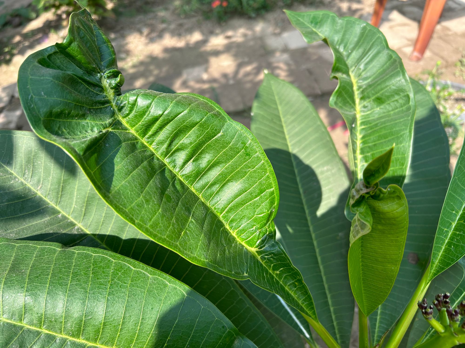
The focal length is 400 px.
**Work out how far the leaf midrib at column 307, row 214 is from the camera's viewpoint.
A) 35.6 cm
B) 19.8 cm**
A)

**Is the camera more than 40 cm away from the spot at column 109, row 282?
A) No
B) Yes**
A)

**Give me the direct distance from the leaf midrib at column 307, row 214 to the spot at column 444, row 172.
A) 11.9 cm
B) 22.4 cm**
A)

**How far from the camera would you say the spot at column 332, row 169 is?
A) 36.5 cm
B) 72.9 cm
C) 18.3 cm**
A)

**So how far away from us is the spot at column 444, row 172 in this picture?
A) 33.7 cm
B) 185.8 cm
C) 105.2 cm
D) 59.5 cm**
A)

